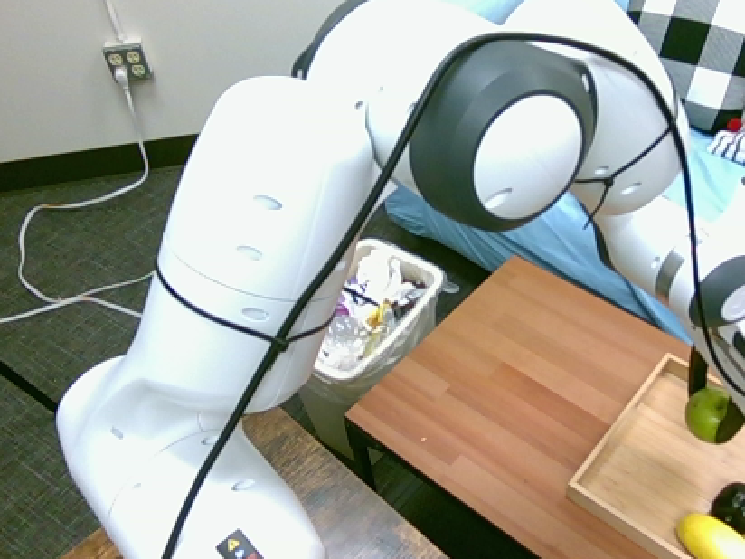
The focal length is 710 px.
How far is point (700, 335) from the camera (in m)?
0.883
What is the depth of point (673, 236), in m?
0.707
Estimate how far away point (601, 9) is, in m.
0.443
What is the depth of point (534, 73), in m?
0.366
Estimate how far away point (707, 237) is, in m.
0.690
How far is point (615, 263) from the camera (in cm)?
76.2
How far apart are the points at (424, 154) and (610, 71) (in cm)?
15.3
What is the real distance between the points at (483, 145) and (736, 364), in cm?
56.3
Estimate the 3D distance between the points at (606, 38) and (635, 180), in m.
0.110
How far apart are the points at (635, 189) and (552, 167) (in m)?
0.158
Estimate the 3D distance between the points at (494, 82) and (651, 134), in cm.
17.8
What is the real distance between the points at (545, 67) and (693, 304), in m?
0.382
